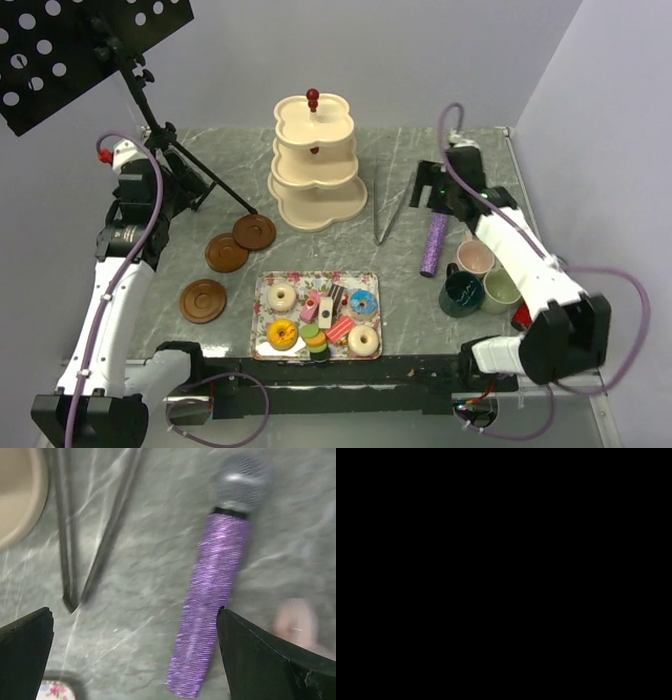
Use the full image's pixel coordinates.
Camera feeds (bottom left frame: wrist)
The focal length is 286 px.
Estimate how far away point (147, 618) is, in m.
0.32
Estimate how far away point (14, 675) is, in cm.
10.6
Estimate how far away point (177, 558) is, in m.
0.31
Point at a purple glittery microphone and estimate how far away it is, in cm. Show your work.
Location: (212, 594)
Edge pixels: (189, 698), (248, 452)
Span in pixels = √((248 - 189)² + (698 - 452)²) = 253 px
Real span ≈ 23.9 cm
Distance from the camera = focal length · real span / span in pixels = 286 · 23.9 / 253 = 27.0 cm
